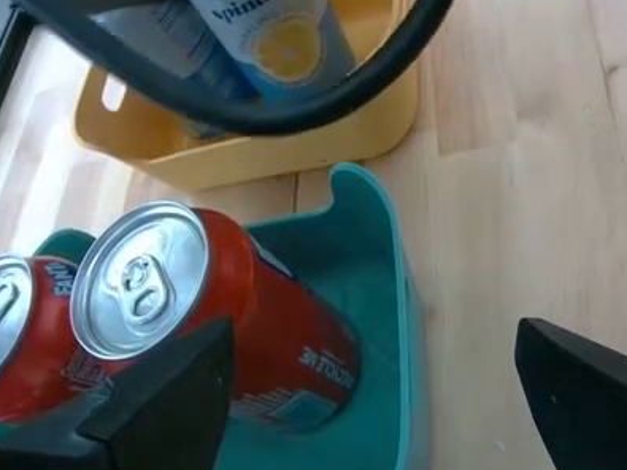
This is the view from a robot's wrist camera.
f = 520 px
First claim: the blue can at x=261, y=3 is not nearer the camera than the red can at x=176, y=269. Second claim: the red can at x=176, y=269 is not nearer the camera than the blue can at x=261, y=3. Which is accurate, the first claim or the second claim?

The first claim.

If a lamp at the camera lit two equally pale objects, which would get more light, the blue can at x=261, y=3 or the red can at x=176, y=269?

The red can.

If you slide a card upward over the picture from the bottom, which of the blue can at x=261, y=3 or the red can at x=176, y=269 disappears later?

The blue can.

